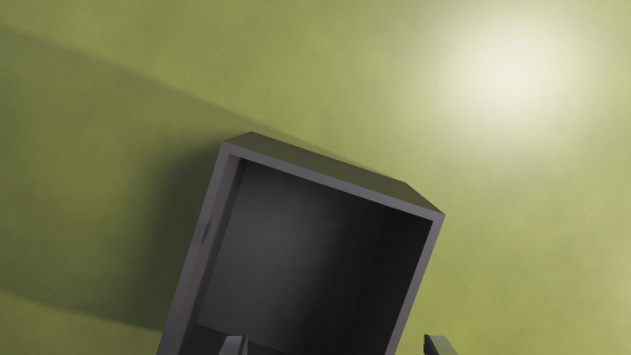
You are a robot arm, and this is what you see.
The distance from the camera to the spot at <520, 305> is 290 millimeters.
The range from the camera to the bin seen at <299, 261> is 283 millimeters.
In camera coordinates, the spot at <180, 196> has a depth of 282 millimeters.
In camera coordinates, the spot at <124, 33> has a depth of 272 millimeters.
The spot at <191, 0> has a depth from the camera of 270 millimeters.
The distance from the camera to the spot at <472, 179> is 281 millimeters.
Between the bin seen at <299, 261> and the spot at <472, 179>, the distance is 98 millimeters.
